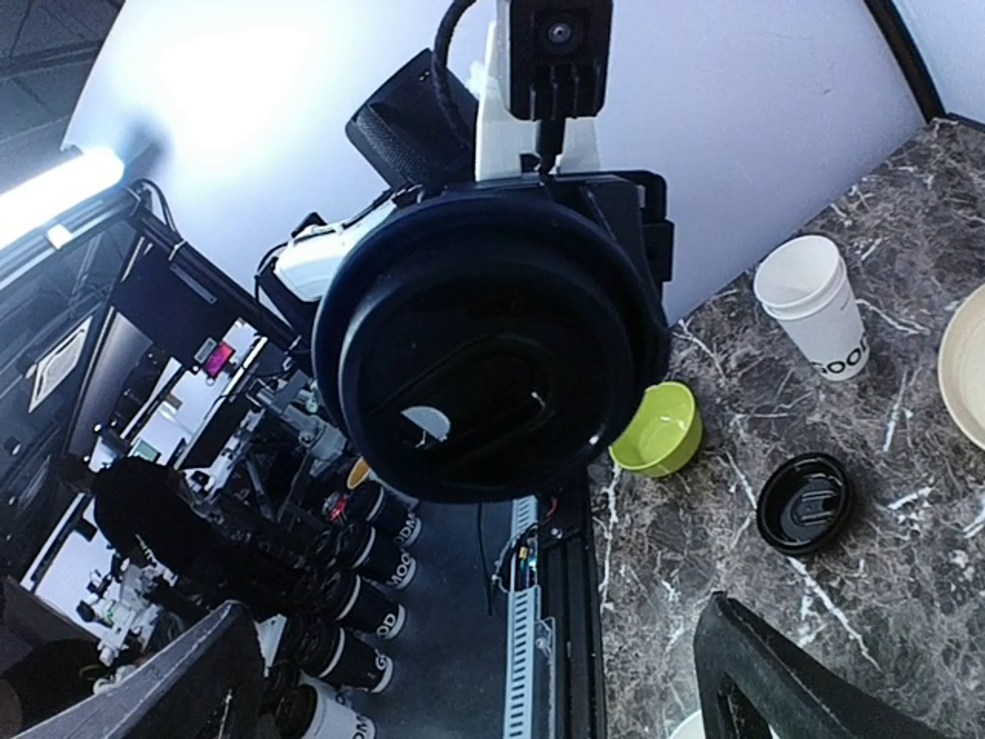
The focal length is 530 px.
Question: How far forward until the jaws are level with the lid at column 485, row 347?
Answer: 4.6 centimetres

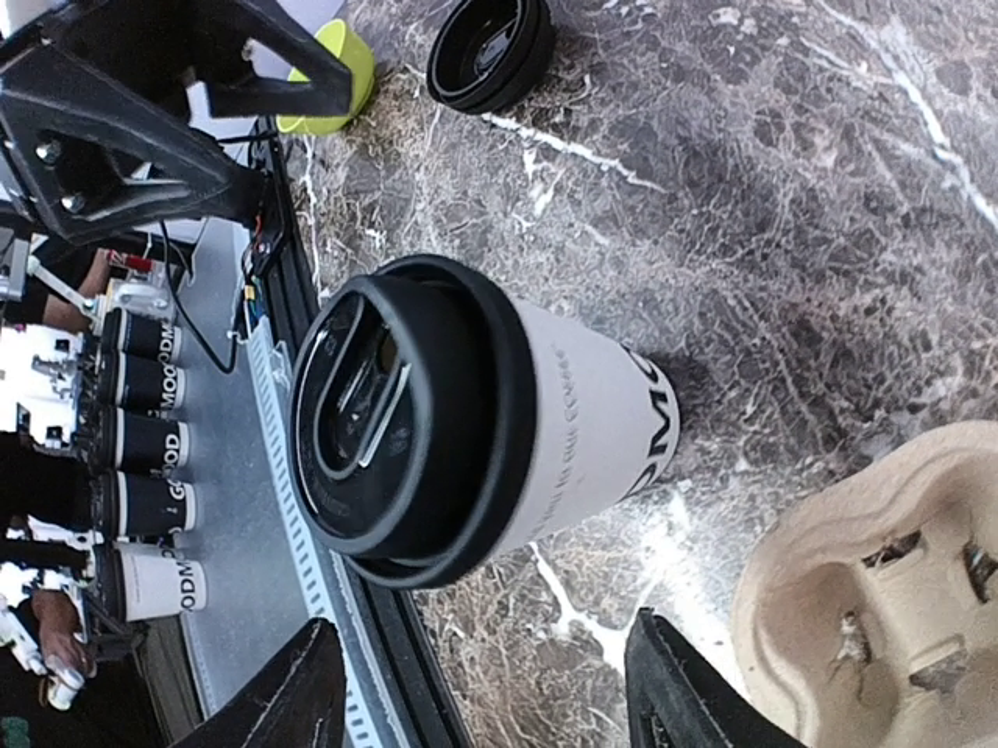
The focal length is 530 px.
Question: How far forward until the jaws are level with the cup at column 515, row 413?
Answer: 3.2 centimetres

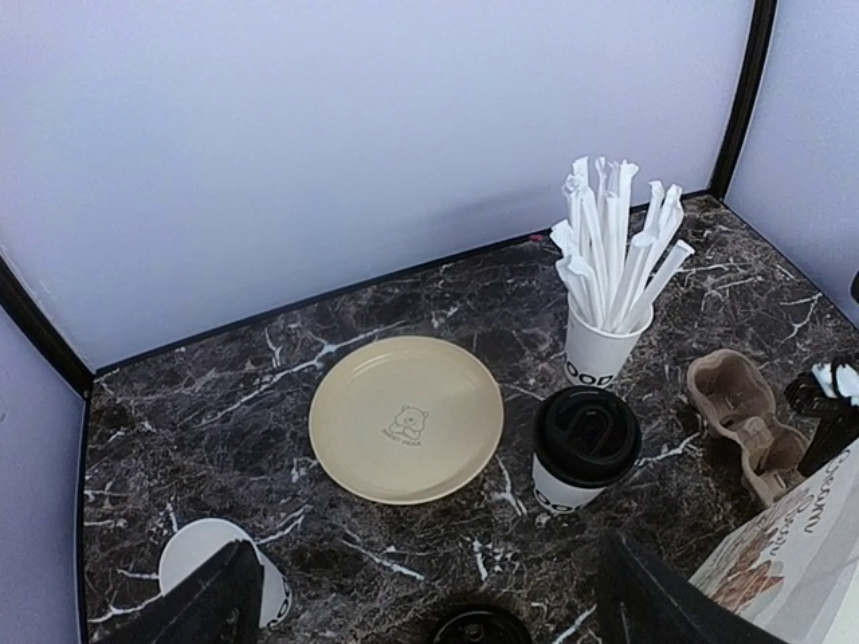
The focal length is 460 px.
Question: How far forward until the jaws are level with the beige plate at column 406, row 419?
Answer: 33.4 centimetres

